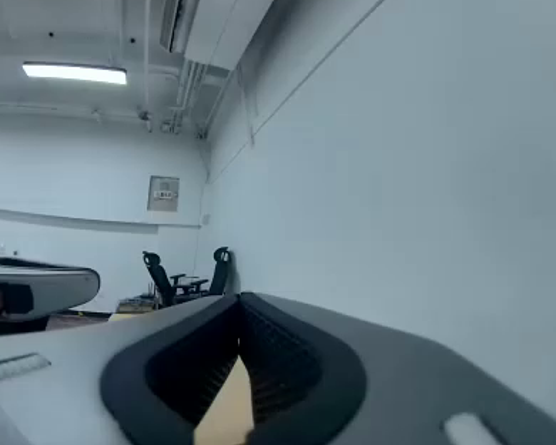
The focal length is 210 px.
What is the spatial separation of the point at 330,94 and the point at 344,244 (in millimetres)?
752

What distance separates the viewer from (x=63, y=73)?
114.5 centimetres

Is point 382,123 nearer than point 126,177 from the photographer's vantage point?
Yes

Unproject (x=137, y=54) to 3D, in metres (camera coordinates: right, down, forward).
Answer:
(-1.503, -1.829, 1.613)

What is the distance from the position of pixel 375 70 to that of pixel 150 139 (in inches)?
129.00

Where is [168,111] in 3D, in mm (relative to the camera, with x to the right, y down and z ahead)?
(-1535, -1567, 2560)

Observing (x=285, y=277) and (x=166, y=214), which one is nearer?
(x=285, y=277)

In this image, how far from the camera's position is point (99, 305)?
2425mm

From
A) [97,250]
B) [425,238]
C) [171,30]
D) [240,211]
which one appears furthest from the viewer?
[97,250]

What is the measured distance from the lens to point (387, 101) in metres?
0.748

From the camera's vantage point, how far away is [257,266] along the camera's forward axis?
5.603ft

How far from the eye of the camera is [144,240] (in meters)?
2.805

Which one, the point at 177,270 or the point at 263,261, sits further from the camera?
the point at 177,270

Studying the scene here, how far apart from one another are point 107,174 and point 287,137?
2.815 meters

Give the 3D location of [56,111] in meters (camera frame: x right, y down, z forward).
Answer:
(-3.309, -1.575, 1.932)

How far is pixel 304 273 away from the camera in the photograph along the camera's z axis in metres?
1.209

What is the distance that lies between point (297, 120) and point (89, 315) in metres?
3.615

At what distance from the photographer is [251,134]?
1815mm

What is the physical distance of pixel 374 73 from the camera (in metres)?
0.772

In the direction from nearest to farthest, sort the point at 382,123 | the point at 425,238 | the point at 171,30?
the point at 425,238 → the point at 382,123 → the point at 171,30

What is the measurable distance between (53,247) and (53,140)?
1.653 metres

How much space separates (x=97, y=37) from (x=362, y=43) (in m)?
2.502

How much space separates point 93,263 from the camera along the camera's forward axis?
7.935ft
